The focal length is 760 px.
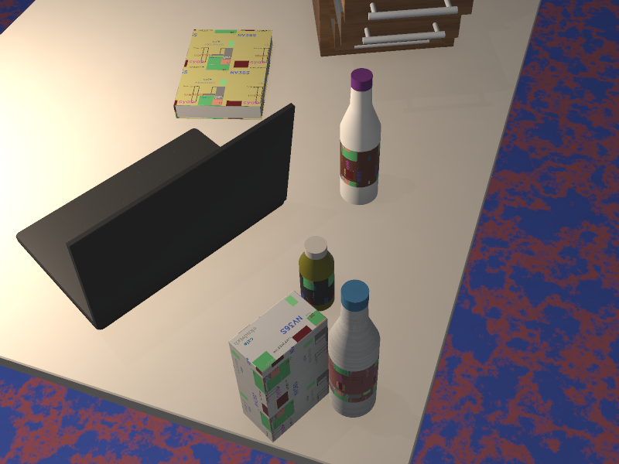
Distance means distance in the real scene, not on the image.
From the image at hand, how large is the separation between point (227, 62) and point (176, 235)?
19.13 inches

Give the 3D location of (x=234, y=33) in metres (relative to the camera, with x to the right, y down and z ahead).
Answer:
(-0.144, -0.379, 1.447)

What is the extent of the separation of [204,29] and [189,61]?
10.0cm

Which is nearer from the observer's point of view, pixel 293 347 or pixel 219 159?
pixel 293 347

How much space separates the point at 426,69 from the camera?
4.608 feet

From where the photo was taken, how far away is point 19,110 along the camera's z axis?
1.367 metres

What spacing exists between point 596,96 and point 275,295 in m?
2.060

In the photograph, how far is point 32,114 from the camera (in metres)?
1.358

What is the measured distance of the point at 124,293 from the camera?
102.8 cm

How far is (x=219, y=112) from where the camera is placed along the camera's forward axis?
1.326 metres

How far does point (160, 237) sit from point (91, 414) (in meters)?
1.155

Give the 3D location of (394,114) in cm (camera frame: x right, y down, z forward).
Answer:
(14.8, -20.5, 132.7)

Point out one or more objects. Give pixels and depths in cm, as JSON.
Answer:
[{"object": "bottle", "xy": [317, 274], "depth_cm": 100.0}, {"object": "box", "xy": [282, 364], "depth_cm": 83.2}, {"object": "book", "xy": [224, 75], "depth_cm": 136.5}]

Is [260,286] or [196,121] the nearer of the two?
[260,286]

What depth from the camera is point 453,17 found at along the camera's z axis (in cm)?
126.5

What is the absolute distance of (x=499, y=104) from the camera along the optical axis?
1336 millimetres

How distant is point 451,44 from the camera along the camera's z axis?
1.444m

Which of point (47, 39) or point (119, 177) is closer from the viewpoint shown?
point (119, 177)
